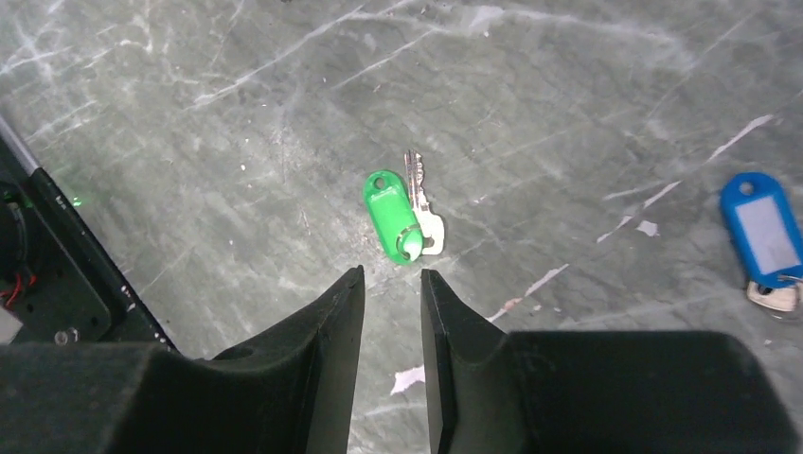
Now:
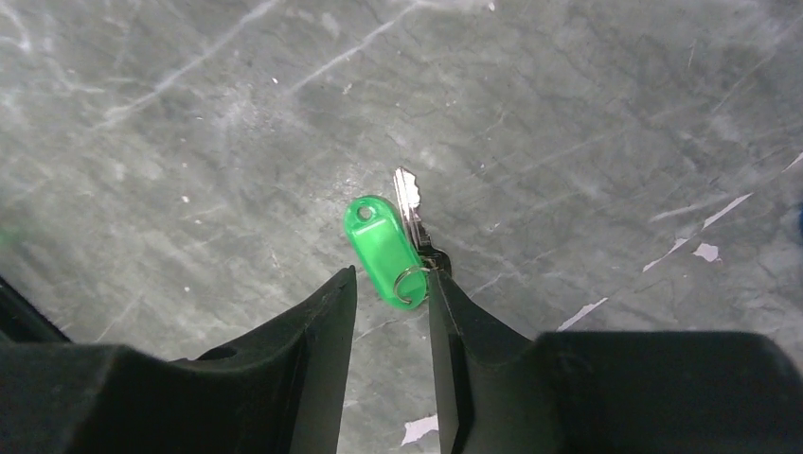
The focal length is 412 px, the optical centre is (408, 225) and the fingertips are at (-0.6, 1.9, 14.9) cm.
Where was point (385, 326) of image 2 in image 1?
[387, 281]
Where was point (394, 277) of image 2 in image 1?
[397, 235]
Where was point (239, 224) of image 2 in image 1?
[281, 189]
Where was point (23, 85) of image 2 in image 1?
[140, 76]
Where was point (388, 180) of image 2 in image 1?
[401, 158]
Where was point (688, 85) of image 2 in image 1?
[629, 96]
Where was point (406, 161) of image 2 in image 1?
[416, 144]
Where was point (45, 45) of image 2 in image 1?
[163, 49]
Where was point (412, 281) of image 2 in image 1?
[411, 238]
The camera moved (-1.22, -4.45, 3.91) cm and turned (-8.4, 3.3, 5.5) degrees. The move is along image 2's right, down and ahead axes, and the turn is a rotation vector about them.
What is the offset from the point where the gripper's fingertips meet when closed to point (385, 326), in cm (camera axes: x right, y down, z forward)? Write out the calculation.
Same point in image 1: (387, 281)
Lens distortion: small
Corrected for the turn = (387, 281) rotated by (8.4, -3.3, -5.5) degrees = (366, 223)
Shift in y = 223 - 326 = -103 px
Pixels from centre = 223 - 225 = -2 px
Depth = (focal length * move down - pixels from centre * move ahead) / shift = (412 * (-4.45) - (-2) * 3.91) / (-103) = (-1833.4 - (-7.82)) / (-103) = -1825.58 / (-103) = 17.7 cm
Right of the camera = (x - centre x) * depth / focal length = (385 - 408) * 17.7 / 412 = -1.0 cm
Down from the camera = (y - centre y) * depth / focal length = (326 - 225) * 17.7 / 412 = 4.3 cm
Offset = (right, down, depth) - fingertips = (-1.0, 4.3, 17.7) - (-0.6, 1.9, 14.9) = (-0.4, 2.4, 2.8) cm
Between the fingers? no
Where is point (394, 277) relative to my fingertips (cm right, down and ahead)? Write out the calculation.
Same point in image 1: (397, 235)
Lens distortion: small
Corrected for the turn = (397, 235) rotated by (8.4, -3.3, -5.5) degrees = (371, 177)
Shift in y = 177 - 277 = -100 px
Pixels from centre = 177 - 225 = -48 px
Depth = (focal length * move down - pixels from centre * move ahead) / shift = (412 * (-4.45) - (-48) * 3.91) / (-100) = (-1833.4 - (-187.68)) / (-100) = -1645.72 / (-100) = 16.5 cm
Right of the camera = (x - centre x) * depth / focal length = (394 - 408) * 16.5 / 412 = -0.6 cm
Down from the camera = (y - centre y) * depth / focal length = (277 - 225) * 16.5 / 412 = 2.1 cm
Offset = (right, down, depth) - fingertips = (-0.6, 2.1, 16.5) - (-0.6, 1.9, 14.9) = (0.0, 0.2, 1.6) cm
Between the fingers? maybe
